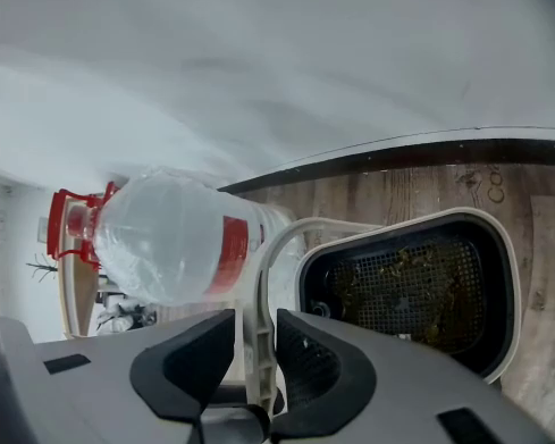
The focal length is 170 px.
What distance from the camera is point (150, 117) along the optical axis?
10.43 inches

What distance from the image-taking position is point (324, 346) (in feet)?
0.209

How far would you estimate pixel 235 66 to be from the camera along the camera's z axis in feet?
0.565

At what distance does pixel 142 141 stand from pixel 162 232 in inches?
12.80

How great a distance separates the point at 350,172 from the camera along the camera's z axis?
14.97 inches

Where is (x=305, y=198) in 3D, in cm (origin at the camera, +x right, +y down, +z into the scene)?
(7.8, -6.5, 46.9)

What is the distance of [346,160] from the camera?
0.352 m

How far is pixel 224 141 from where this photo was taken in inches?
14.14

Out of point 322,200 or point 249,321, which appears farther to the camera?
point 322,200

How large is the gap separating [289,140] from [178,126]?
0.238m

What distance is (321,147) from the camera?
34.0cm

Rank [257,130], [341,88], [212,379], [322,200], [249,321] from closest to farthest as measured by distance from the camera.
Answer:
1. [212,379]
2. [249,321]
3. [341,88]
4. [257,130]
5. [322,200]

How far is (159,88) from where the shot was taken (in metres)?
0.195

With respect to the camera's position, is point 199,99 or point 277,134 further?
point 277,134

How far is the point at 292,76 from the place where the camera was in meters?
0.186

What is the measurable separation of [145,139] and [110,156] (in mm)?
267

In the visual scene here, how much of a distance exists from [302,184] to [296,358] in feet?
1.467

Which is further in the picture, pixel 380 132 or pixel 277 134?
pixel 277 134

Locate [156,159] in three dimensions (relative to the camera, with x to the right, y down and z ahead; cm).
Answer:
(-39.6, -21.3, 46.7)

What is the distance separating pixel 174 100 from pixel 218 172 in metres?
0.320

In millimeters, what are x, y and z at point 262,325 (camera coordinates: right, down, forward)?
(-8, 65, 98)

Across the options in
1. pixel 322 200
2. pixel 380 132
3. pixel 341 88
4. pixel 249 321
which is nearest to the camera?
pixel 249 321

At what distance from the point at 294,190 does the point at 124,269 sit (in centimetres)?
45.0
